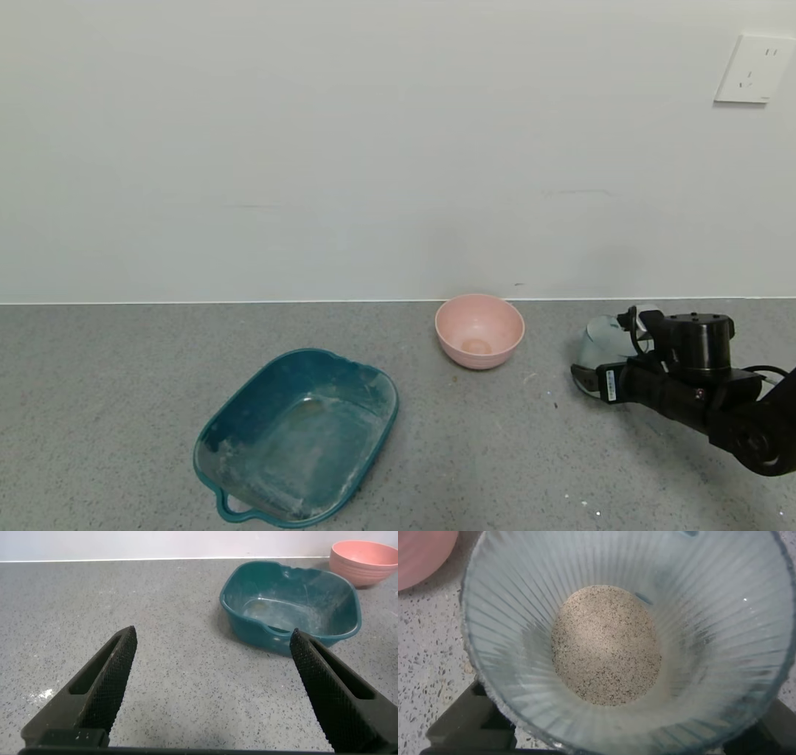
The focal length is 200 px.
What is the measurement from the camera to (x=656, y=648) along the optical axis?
0.500ft

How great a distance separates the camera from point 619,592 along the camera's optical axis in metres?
0.162

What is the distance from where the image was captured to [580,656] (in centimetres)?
15.1

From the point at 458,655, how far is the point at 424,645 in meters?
0.031

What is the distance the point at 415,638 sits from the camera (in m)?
0.160

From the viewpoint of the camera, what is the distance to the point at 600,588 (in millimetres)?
162

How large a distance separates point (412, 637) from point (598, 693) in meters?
0.156

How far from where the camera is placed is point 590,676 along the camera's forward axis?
0.148 meters

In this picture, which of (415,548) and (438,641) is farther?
(438,641)

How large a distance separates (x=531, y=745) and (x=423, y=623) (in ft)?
0.434

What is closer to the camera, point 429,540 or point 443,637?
point 429,540

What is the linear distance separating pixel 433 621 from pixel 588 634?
0.422 feet

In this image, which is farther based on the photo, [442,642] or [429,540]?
[442,642]

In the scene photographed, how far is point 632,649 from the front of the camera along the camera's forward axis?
15.3cm

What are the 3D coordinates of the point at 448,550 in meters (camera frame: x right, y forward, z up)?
(-0.111, 0.151, 0.071)

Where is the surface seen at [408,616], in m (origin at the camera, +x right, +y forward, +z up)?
(-0.155, 0.165, 0.024)

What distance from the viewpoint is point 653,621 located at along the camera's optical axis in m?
0.156

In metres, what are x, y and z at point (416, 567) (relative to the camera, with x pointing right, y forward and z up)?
(-0.122, 0.136, 0.053)

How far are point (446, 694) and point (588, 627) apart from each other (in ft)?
0.386

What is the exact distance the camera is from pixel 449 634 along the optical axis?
0.528 feet
